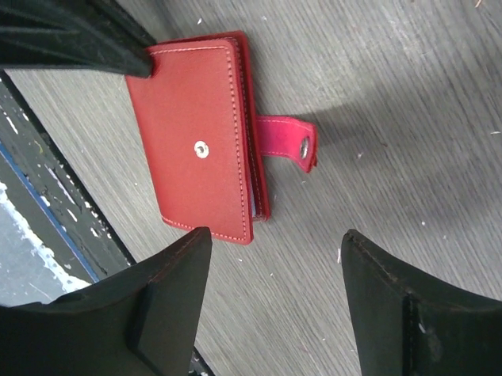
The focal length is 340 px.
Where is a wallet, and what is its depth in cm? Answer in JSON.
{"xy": [208, 138], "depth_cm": 17.3}
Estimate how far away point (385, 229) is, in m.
0.174
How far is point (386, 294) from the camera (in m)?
0.087
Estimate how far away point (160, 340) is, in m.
0.089
